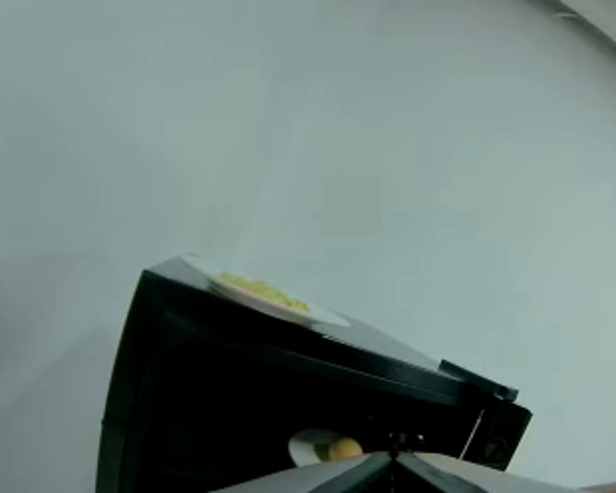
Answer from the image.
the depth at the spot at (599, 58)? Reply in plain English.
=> The camera is 37.6 inches from the spot at (599, 58).
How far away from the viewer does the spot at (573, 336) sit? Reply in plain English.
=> Roughly 31.8 inches.
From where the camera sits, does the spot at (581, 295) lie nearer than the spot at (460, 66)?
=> yes
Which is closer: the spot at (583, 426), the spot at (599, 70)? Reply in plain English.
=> The spot at (583, 426) is nearer the lens.
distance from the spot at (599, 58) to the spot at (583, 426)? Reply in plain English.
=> Somewhere around 69.3 inches.
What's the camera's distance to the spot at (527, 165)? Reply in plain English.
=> I'd say 36.8 inches.
